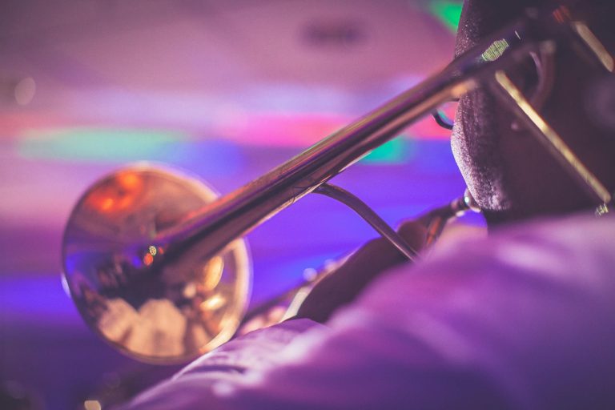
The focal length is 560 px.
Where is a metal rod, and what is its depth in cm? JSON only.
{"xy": [367, 217], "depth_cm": 43.0}
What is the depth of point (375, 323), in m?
0.264
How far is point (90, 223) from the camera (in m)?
0.532
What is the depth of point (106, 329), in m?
0.498
